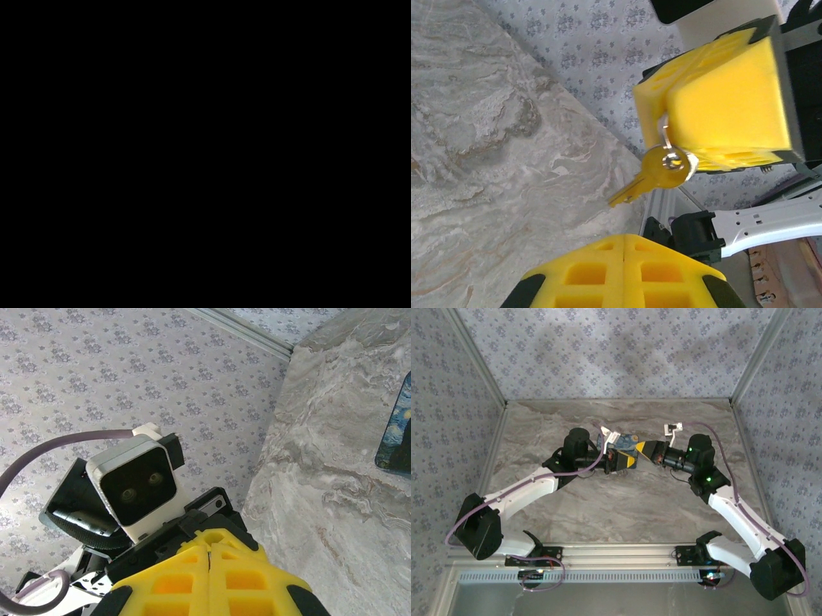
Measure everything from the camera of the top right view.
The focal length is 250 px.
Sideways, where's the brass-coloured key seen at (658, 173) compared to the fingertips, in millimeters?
Estimate: 13 millimeters right.
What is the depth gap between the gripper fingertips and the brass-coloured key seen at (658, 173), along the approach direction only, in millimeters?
Roughly 12 millimeters ahead of the tips.
